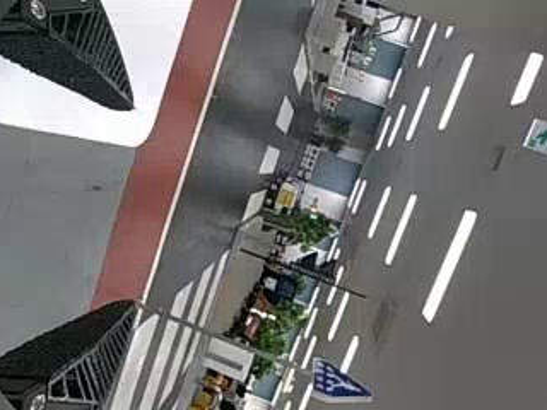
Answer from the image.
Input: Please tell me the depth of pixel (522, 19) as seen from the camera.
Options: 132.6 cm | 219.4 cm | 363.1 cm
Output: 219.4 cm
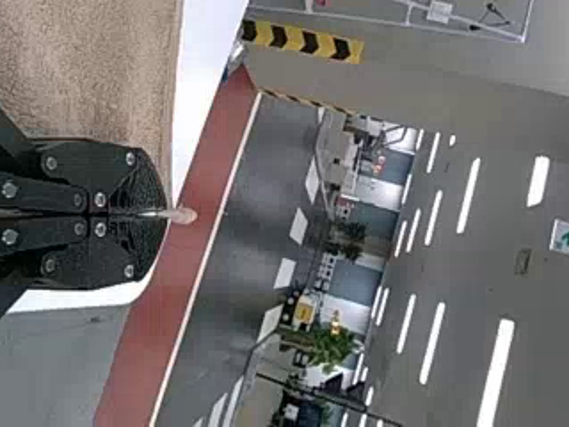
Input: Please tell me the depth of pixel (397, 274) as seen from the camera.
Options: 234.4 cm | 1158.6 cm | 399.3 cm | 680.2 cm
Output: 1158.6 cm
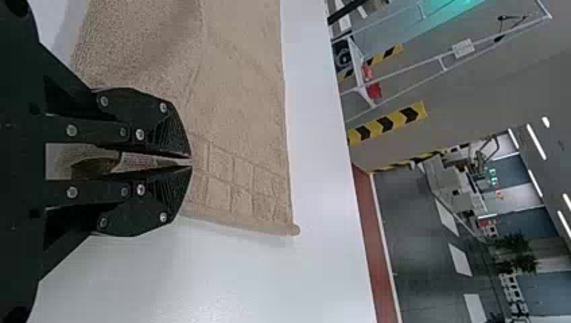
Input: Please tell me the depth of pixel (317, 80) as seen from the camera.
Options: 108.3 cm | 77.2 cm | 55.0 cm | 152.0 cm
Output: 55.0 cm
